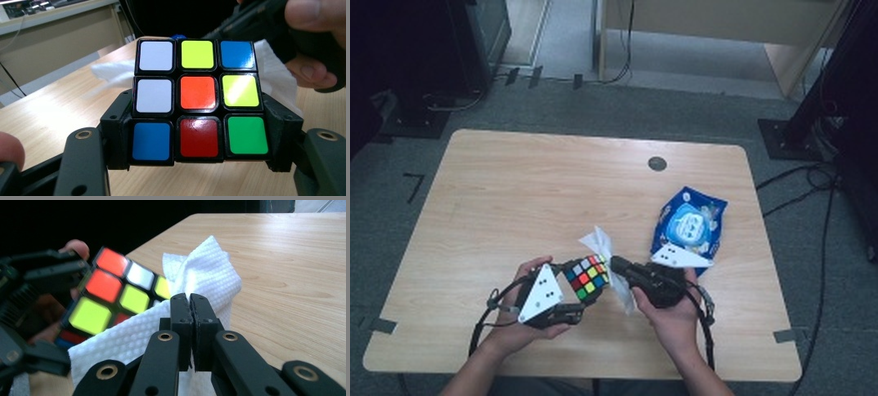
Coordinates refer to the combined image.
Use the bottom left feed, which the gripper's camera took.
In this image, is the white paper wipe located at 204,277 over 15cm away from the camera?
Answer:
No
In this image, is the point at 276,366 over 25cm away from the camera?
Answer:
No
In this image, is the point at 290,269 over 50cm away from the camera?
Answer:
No
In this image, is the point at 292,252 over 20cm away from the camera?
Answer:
Yes
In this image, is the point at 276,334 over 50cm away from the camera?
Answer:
No
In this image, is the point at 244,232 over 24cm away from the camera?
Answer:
Yes
